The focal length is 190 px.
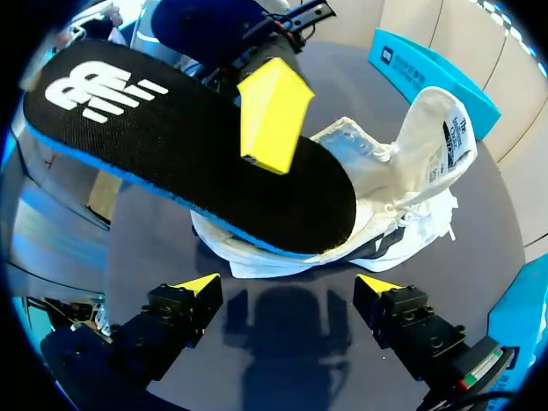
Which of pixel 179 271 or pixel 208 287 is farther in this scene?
pixel 179 271

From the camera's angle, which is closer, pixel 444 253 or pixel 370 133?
pixel 444 253

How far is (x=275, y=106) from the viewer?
0.202 feet

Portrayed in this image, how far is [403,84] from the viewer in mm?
311

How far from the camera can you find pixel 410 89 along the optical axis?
291 mm

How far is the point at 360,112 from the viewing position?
293 mm

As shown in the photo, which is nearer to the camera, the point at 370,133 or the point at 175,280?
the point at 175,280

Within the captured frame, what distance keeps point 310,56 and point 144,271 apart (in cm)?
66.0

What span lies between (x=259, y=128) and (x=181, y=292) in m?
0.079

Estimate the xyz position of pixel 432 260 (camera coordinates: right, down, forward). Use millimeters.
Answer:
(208, 72, 171)

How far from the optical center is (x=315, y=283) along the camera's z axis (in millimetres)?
180

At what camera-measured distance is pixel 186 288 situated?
3.23 inches

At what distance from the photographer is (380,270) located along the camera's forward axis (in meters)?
0.167

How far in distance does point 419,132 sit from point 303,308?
192 mm

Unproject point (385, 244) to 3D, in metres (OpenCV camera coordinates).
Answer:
(0.096, 0.033, 0.137)

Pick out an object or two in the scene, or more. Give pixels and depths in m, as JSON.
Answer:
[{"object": "shoe", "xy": [417, 162], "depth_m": 0.106}]

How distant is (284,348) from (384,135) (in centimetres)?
34.6

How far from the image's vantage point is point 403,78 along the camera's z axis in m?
0.302
